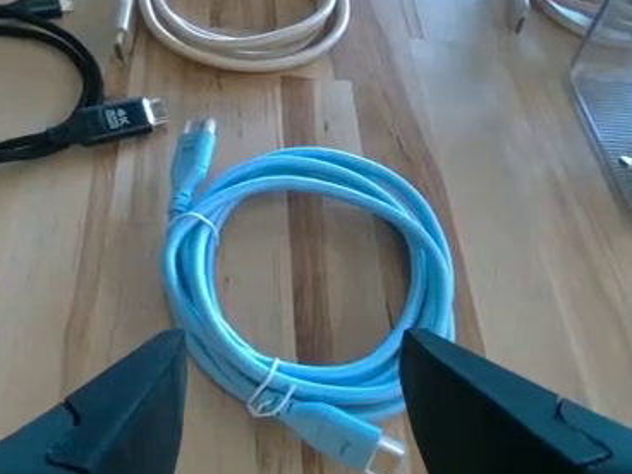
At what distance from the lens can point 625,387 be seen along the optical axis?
0.269 m

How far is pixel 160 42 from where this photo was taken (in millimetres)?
333

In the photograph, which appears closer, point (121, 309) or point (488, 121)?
point (121, 309)

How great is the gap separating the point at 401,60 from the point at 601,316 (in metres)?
0.193

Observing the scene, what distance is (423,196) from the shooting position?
1.011 ft

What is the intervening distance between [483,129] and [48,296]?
262 millimetres

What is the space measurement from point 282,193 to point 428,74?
0.467ft

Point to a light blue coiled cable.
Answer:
[309, 289]

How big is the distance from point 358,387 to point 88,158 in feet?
0.573

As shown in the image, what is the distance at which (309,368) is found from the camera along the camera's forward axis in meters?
0.222

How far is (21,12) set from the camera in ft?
1.019

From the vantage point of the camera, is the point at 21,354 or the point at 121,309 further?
the point at 121,309

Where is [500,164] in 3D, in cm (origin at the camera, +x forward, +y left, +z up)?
(33.5, -10.4, 4.2)

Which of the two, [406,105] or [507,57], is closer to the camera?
[406,105]

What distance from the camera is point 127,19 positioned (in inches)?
12.35

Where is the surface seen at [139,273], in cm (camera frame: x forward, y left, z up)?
(24.6, 8.0, -1.7)

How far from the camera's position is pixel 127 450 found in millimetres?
66

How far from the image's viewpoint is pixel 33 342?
218 millimetres
